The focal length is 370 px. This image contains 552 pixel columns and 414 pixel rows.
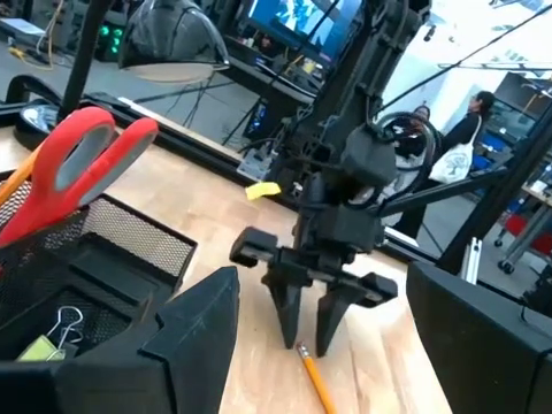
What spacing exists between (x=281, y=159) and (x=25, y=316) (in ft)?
1.637

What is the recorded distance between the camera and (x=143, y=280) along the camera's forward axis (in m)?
0.339

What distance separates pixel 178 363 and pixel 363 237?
30.6 centimetres

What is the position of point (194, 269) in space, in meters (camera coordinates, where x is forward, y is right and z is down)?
(0.394, -0.085, 0.066)

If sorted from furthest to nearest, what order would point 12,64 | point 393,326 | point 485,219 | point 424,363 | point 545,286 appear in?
point 12,64 → point 545,286 → point 485,219 → point 393,326 → point 424,363

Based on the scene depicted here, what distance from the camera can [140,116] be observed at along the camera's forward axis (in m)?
0.699

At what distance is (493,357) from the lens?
0.066 meters

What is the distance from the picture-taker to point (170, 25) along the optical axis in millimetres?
409

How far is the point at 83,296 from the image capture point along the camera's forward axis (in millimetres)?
254

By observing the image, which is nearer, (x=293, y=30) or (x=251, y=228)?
(x=251, y=228)

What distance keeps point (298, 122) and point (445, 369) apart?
0.571 metres

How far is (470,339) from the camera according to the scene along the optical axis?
0.241ft

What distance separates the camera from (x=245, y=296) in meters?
0.393

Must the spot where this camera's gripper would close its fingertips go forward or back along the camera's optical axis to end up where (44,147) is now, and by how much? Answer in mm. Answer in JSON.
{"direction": "forward", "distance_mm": 47}

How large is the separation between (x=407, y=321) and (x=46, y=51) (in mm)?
4011

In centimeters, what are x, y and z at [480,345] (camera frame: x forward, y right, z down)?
(7.0, 4.0, 2.7)

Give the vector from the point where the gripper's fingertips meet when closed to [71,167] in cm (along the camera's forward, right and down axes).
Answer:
(6.5, -10.8, -3.8)

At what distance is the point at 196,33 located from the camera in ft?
1.367

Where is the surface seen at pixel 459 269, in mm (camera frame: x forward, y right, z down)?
(678, 341, 116)

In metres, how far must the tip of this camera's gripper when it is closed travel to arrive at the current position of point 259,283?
0.324

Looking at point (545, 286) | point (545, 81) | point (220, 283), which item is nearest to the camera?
point (220, 283)

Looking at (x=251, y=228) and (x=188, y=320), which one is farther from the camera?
(x=251, y=228)

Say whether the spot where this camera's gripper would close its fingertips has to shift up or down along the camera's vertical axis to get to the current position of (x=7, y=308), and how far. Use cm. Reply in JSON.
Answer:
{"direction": "down", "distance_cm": 3.8}

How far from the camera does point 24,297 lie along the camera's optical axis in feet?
0.736

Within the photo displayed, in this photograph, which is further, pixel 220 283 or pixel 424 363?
pixel 424 363

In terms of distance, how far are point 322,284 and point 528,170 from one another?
0.419 meters

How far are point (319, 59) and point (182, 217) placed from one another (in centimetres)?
122.8
